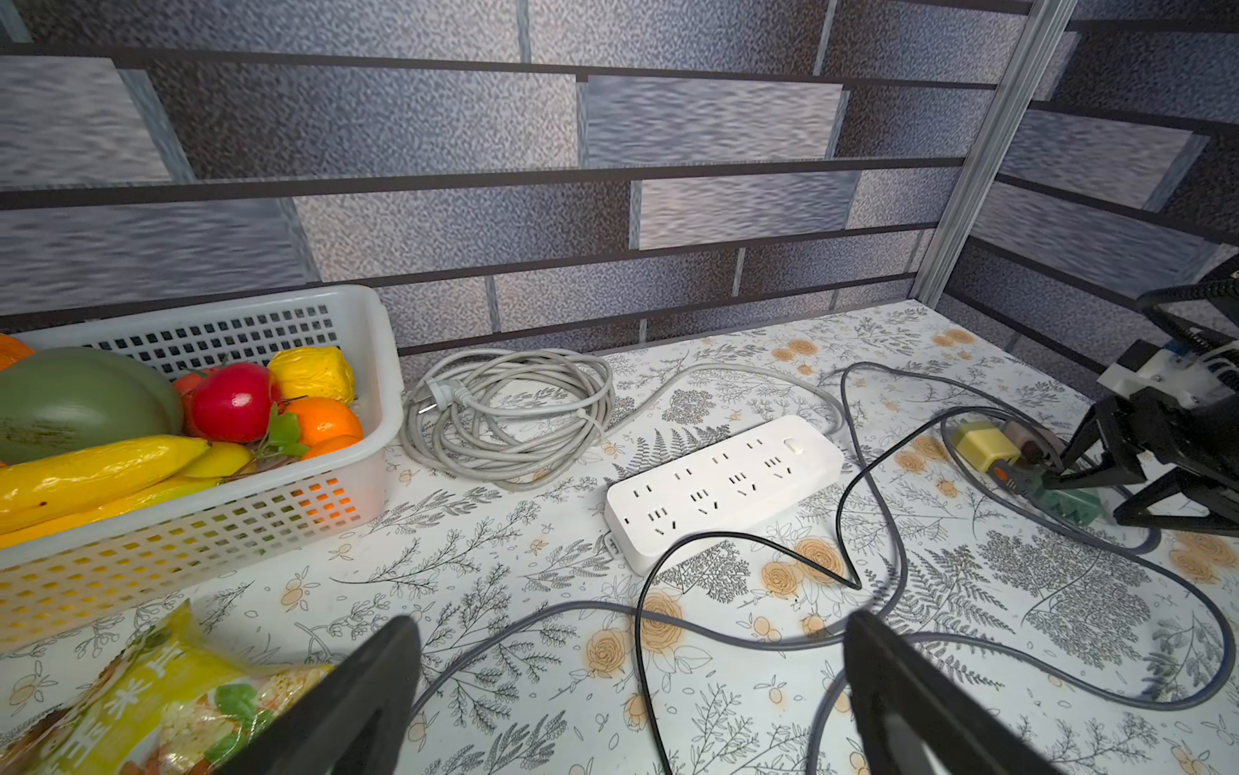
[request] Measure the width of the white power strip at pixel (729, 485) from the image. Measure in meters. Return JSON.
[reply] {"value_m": 0.077}
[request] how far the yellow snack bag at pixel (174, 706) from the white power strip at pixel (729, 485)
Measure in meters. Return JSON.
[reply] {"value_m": 0.369}
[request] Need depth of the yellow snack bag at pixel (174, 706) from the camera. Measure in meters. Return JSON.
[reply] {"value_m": 0.226}
